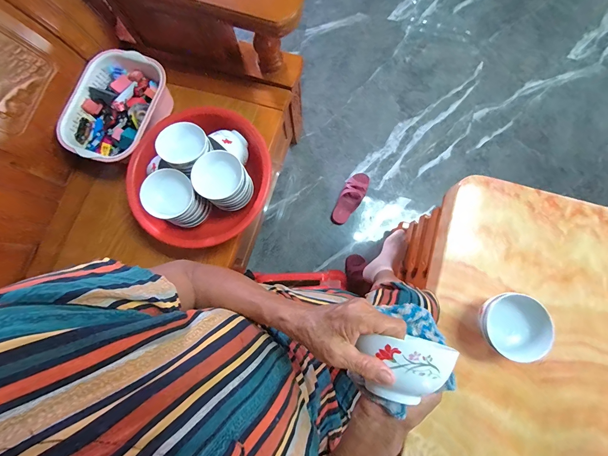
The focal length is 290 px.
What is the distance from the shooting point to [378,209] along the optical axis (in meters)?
1.191

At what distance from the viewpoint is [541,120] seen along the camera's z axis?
1.263 m

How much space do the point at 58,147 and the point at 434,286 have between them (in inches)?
39.51

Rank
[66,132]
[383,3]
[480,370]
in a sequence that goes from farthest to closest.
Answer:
1. [383,3]
2. [66,132]
3. [480,370]

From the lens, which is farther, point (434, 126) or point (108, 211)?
point (434, 126)

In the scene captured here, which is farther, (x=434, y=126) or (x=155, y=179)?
(x=434, y=126)

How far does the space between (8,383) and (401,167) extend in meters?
1.258

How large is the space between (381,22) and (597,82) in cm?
100.3

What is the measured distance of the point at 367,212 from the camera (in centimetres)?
119.0

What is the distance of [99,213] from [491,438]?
107.2 cm

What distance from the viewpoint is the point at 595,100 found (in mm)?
1284

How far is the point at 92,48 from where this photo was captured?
812 millimetres

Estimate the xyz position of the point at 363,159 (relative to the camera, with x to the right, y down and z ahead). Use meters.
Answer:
(0.255, -0.292, 1.250)

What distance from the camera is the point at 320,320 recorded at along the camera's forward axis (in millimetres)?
284

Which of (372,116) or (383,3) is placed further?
(383,3)

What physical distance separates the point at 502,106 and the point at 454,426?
4.318ft

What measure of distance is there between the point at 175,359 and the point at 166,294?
7.5cm

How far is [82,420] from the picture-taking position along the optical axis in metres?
0.164

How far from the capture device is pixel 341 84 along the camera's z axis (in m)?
1.302

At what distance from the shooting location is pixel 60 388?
0.557ft

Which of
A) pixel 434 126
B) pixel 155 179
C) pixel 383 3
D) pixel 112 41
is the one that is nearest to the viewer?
pixel 155 179

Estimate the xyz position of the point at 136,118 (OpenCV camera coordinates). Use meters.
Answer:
(-0.444, -0.290, 0.776)

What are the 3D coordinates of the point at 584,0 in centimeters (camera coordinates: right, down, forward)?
(138.5, -112.3, 144.5)
